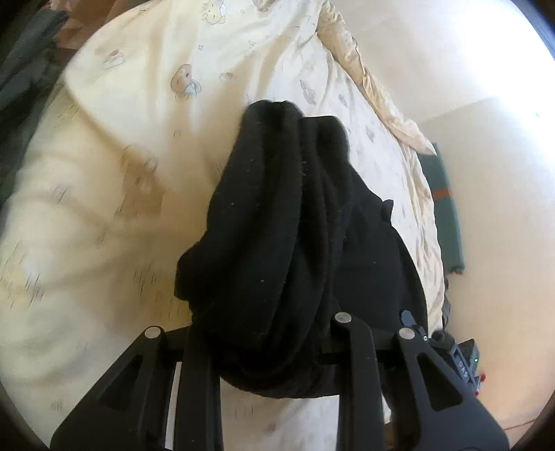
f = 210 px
* **camera-to-spot at (168, 300) distance:** 15.4 centimeters
* **Euclidean the spot at (364, 129)–the black pants near (291, 243):** 64.5 centimeters
* **the black pants near (291, 243)/the yellow bed near (103, 215) closer to camera:** The black pants
* **shallower of the spot at (364, 129) and the spot at (224, 396):** The spot at (224, 396)
* **more distant of the spot at (432, 149) / the spot at (308, 311):** The spot at (432, 149)
* **the spot at (418, 164) range from camera:** 98.6 centimeters
